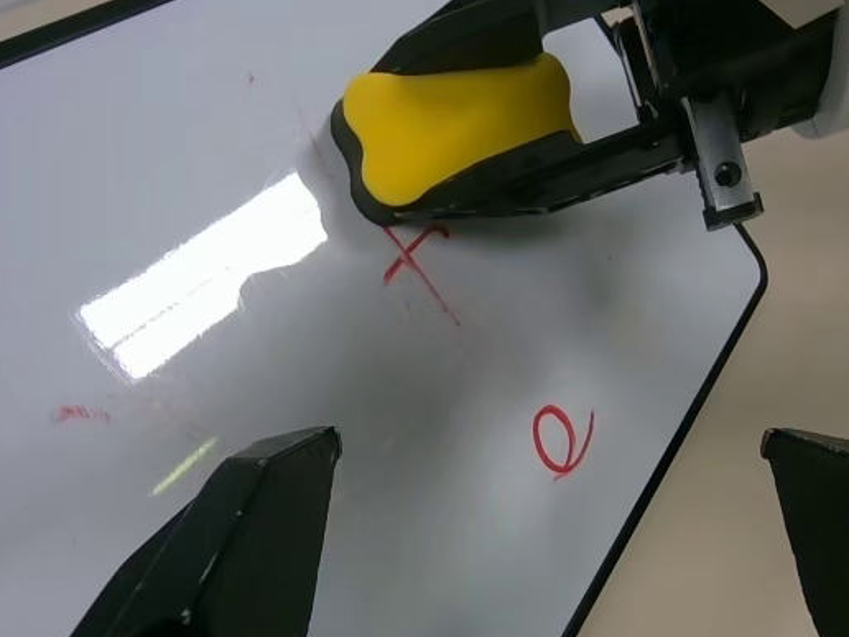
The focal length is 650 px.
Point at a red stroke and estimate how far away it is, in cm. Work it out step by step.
Pixel: (561, 469)
Edges: (556, 478), (565, 413)
Apparent size = √((565 - 556)² + (478 - 413)²) = 66 px
Actual size ≈ 2.3 cm
Distance = focal length · actual size / apparent size = 650 · 2.3 / 66 = 22.7 cm
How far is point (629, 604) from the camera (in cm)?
20.5
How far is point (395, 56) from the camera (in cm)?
16.8
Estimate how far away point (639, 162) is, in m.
0.168
